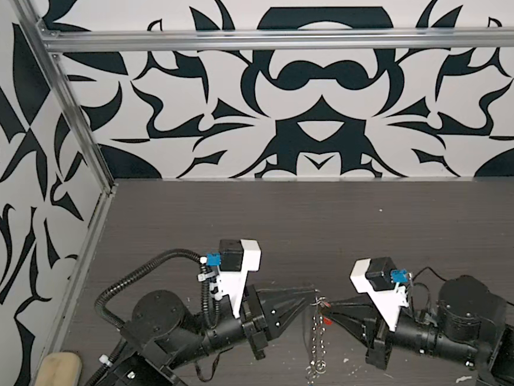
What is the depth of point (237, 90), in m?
1.07
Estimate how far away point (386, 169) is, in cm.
126.8
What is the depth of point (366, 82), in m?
1.05
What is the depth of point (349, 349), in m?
0.92
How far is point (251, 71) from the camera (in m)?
1.03
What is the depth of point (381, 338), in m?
0.54
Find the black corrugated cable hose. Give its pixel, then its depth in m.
(123, 281), 0.428 m
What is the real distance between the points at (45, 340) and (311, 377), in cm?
59.4
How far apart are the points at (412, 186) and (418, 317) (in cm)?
75.2
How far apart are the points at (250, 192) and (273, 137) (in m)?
0.17
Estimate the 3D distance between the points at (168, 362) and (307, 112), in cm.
76.6
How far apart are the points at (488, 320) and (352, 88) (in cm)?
73.3
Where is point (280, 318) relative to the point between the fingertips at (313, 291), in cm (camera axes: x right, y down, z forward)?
-4.5, 3.5, -0.1
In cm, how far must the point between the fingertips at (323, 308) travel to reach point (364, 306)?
6.9
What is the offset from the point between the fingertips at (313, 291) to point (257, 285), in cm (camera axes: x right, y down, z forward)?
-7.4, -1.0, -1.5
